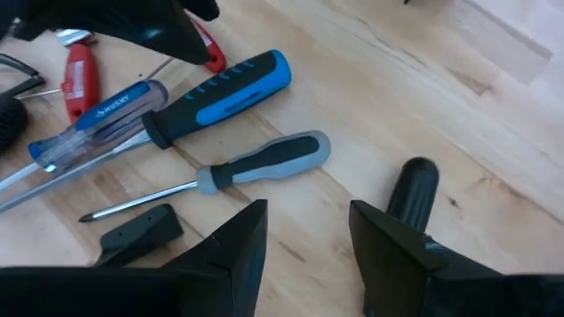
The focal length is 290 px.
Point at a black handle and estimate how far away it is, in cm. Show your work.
Location: (412, 189)
Endpoints: (395, 186), (433, 198)
Size in pixels = sqrt((433 - 395)^2 + (198 - 186)^2) = 40 px
True size ≈ 2.6 cm
Depth = focal length * true size / size in pixels = 290 * 2.6 / 40 = 18.9 cm
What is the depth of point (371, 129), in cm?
23.7
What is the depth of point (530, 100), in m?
0.241
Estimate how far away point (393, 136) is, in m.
0.235
